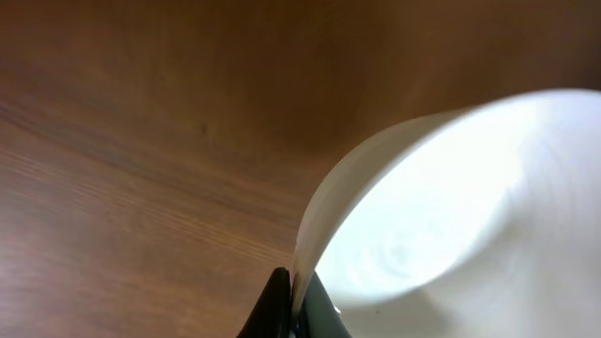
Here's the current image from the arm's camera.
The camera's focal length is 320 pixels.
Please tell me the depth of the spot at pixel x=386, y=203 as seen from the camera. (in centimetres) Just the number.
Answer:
13.0
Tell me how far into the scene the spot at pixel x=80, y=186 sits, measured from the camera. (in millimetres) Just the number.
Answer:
168
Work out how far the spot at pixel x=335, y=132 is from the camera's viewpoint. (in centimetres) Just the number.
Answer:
17.8
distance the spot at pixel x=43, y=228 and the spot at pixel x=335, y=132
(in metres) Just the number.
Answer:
0.166
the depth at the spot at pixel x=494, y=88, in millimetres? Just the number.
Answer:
183
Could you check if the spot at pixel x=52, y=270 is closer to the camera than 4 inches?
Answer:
No
